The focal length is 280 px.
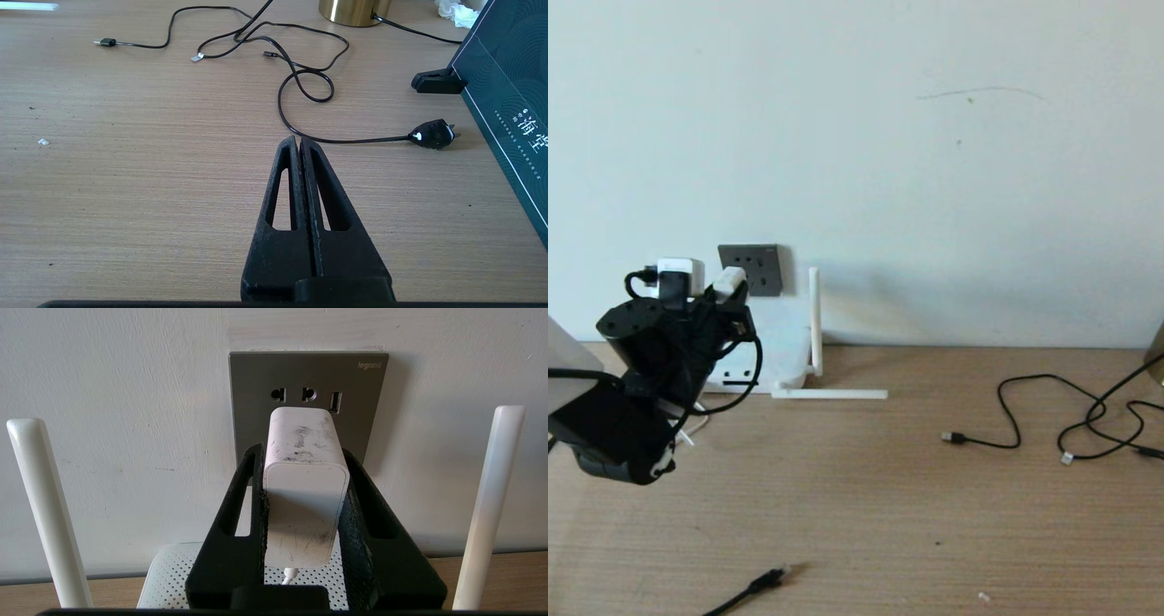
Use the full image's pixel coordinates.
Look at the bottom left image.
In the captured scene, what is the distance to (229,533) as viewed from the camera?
0.08 m

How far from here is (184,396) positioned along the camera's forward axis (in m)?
0.17

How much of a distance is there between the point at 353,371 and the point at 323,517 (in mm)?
93

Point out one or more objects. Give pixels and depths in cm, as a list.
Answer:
- dark grey wall socket (257, 381): 15.7 cm
- white router (171, 582): 22.2 cm
- white adapter (305, 487): 9.7 cm

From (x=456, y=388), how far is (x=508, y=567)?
0.628 feet

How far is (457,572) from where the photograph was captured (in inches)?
9.84

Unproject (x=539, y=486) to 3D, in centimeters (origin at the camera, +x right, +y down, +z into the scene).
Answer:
(22.6, 1.9, 23.2)

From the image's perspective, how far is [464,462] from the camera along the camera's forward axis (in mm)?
208

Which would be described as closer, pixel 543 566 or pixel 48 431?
pixel 48 431

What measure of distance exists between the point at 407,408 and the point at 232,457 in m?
0.12

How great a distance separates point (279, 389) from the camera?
16.2 centimetres

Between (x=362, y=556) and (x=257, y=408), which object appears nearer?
(x=362, y=556)

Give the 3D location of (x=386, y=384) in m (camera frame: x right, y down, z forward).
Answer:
(0.069, -0.048, 0.168)

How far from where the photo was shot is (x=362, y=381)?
6.27 inches

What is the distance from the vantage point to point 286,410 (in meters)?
0.13

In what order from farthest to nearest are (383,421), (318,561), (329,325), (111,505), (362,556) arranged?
(111,505), (383,421), (329,325), (318,561), (362,556)

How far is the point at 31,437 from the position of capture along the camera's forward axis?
131 mm

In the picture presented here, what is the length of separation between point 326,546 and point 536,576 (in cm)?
25.7
